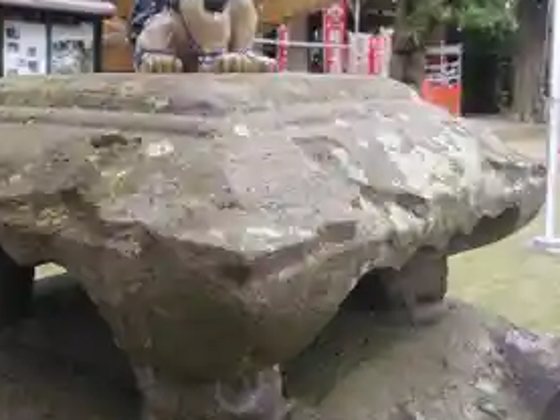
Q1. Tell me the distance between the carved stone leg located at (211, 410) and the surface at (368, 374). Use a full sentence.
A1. The surface at (368, 374) lies at a distance from the carved stone leg located at (211, 410) of about 1.1 feet.

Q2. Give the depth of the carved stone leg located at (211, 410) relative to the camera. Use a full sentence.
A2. Measured from the camera, the carved stone leg located at (211, 410) is 4.6 feet away.

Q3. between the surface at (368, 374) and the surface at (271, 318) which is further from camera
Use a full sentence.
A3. Seen from the camera, of the surface at (368, 374) and the surface at (271, 318) the further one is the surface at (368, 374).

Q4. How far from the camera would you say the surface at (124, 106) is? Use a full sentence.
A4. The surface at (124, 106) lies at roughly 5.0 feet from the camera.

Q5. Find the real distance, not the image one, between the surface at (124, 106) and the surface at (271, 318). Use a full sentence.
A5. In the real scene, the surface at (124, 106) and the surface at (271, 318) are separated by 1.3 feet, point to point.

